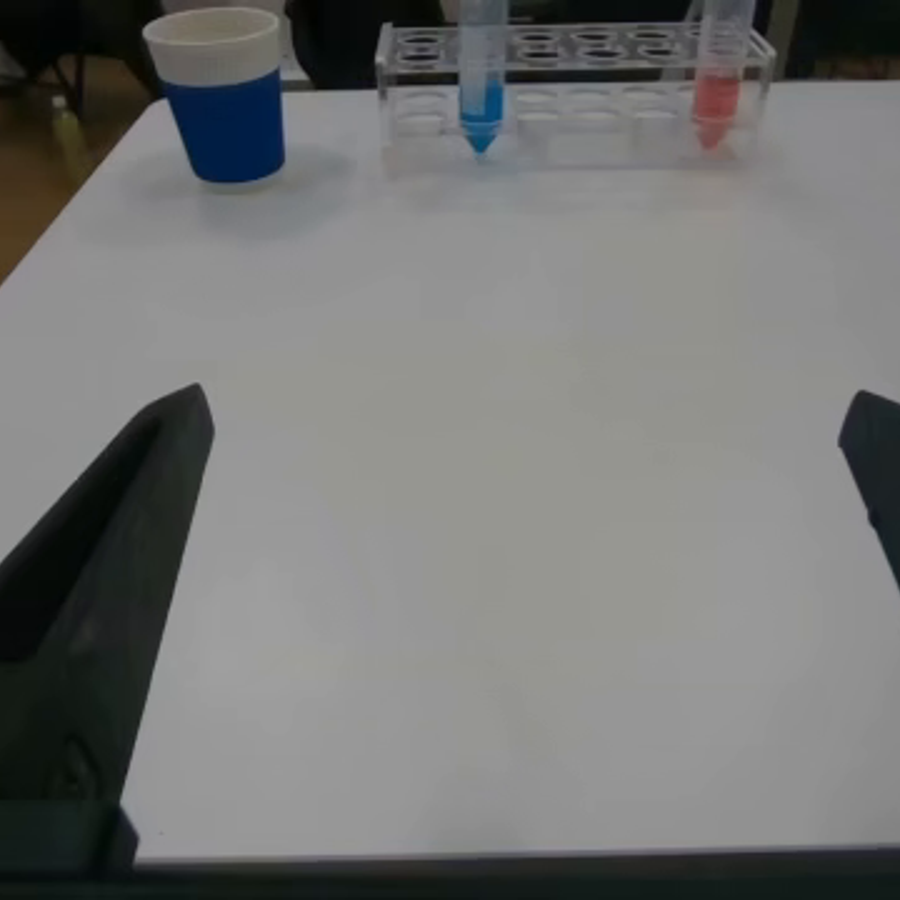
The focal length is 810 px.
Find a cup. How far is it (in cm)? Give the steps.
Location: (213, 46)
Opposite edges: (167, 99), (277, 96)
Size in pixels = sqrt((277 - 167)**2 + (99 - 96)**2) = 110 px
Actual size ~ 6.3 cm
Depth = focal length * actual size / size in pixels = 810 * 6.3 / 110 = 46.4 cm
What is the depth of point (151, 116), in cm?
60.2
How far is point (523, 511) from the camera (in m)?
0.30
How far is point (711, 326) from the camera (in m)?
0.39
